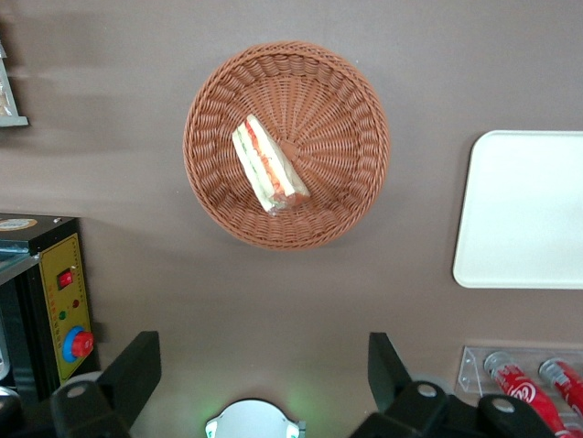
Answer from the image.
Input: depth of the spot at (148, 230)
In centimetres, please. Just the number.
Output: 60
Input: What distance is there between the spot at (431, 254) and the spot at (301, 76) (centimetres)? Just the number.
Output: 36
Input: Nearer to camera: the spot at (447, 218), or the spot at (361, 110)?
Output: spot at (361, 110)
